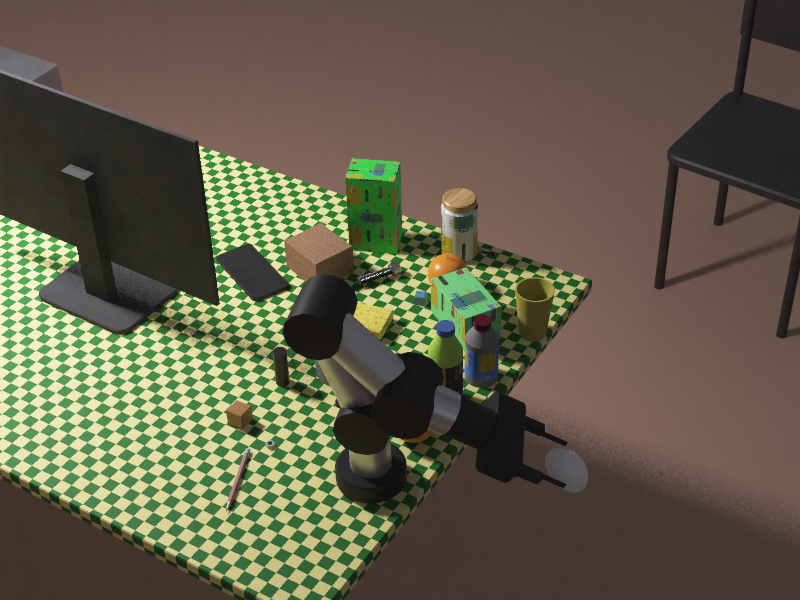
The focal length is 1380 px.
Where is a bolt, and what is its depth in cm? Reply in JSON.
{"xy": [380, 273], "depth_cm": 257.8}
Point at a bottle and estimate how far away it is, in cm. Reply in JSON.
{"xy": [481, 353], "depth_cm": 230.6}
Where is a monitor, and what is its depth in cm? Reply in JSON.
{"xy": [106, 203], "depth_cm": 241.8}
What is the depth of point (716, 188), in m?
4.40
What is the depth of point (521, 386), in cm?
370.5
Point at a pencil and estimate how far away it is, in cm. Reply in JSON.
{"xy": [238, 477], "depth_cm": 219.4}
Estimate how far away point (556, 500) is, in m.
3.38
